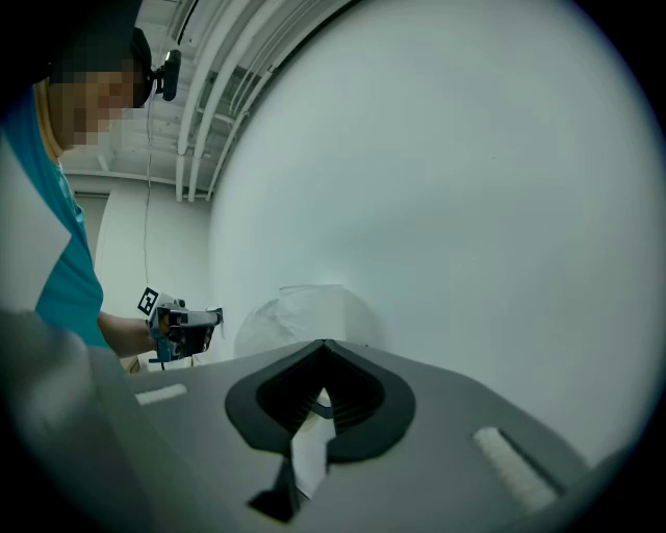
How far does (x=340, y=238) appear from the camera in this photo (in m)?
0.271

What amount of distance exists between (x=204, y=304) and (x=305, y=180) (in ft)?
6.922

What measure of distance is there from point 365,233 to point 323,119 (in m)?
0.345

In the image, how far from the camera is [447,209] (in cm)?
15.7

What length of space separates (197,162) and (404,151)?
6.343ft

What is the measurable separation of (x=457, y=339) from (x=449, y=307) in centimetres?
4.0

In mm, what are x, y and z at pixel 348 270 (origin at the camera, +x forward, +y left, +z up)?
(257, -29, -15)

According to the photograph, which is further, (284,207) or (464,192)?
(284,207)

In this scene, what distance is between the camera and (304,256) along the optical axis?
1.111 ft

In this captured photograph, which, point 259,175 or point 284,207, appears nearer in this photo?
point 284,207

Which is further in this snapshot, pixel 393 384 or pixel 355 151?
pixel 355 151

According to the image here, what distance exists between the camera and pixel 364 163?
0.790ft

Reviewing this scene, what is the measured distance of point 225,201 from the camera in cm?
101.9

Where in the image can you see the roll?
(303, 315)

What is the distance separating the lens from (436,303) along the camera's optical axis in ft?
0.534

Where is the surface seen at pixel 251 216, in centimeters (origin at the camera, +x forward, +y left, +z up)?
(58.9, 32.4, 18.4)

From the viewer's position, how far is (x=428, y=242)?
0.571ft

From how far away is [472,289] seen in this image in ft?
0.445
